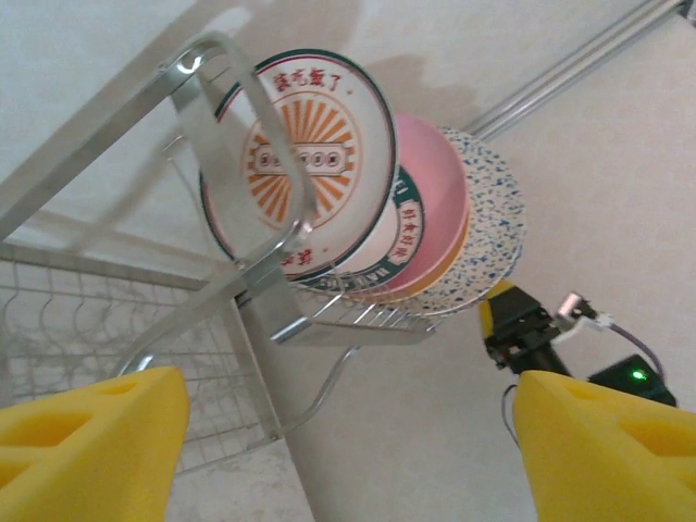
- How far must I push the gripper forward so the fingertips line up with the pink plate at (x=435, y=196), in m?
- 0.338 meters in the pointing direction.
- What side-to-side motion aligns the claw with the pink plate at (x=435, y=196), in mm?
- Should be 82 millimeters right.
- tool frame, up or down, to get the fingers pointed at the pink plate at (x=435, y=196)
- Move down.
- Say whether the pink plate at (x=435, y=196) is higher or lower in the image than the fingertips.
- The pink plate at (x=435, y=196) is higher in the image.
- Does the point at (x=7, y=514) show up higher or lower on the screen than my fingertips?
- The point at (x=7, y=514) is lower in the image.
